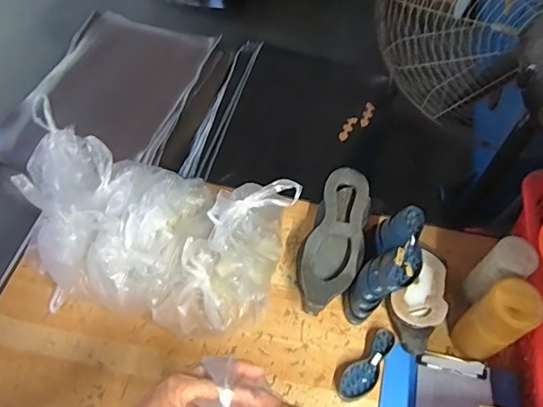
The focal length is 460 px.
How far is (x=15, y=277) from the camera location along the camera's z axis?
909mm

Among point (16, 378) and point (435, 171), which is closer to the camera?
point (16, 378)

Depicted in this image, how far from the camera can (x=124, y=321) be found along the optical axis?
0.868 meters

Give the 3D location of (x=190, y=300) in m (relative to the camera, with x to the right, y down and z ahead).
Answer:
(-0.138, 0.163, 0.825)

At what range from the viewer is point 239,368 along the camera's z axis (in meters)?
0.512

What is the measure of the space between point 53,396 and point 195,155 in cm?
98.7

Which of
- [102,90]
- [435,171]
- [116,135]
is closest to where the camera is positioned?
[116,135]

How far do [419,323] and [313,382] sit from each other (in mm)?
210

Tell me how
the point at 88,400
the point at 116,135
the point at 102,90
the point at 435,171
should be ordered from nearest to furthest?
the point at 88,400, the point at 116,135, the point at 102,90, the point at 435,171

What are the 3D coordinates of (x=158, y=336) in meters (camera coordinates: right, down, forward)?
(-0.199, 0.231, 0.856)

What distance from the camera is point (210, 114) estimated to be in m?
1.778

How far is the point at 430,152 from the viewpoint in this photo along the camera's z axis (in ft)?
6.535

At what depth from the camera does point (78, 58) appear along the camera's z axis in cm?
198.5

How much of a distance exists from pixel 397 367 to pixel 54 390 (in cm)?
58.3

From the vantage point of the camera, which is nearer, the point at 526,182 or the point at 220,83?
the point at 526,182

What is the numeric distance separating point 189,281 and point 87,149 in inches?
12.70

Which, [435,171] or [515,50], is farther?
[435,171]

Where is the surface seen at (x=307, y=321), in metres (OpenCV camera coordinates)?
(0.068, 0.214, 0.881)

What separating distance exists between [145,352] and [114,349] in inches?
2.18

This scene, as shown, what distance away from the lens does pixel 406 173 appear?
204.8 centimetres

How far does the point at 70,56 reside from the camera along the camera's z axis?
2001mm

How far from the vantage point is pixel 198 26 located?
2.518m

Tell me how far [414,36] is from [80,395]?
2.947 ft
